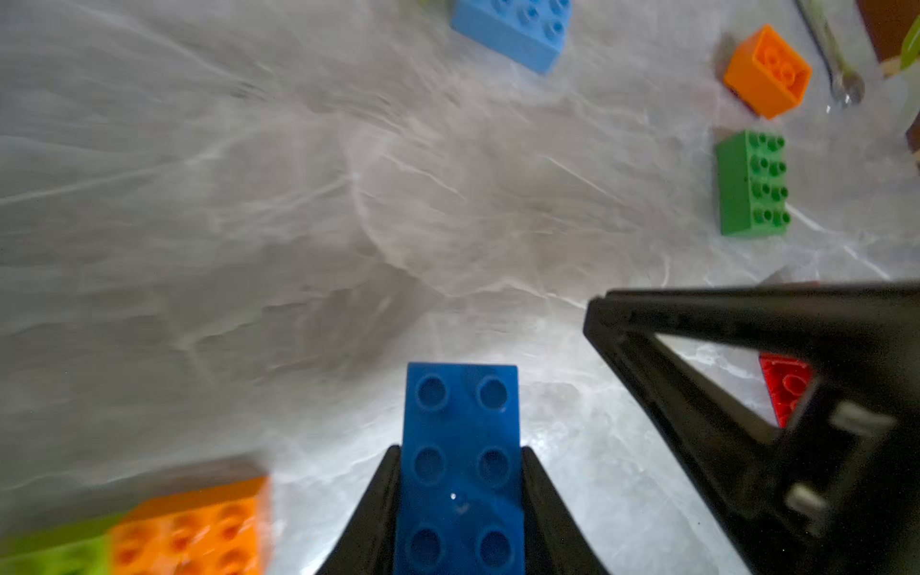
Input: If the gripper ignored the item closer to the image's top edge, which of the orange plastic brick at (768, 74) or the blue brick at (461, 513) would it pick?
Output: the blue brick
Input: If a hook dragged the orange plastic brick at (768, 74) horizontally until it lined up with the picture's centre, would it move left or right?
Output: left
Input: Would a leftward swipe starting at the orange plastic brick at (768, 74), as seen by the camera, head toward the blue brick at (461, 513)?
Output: yes
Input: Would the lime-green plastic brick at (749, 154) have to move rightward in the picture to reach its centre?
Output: no
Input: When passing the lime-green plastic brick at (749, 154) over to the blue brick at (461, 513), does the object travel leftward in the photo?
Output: yes
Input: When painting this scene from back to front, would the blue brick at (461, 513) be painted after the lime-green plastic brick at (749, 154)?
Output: yes
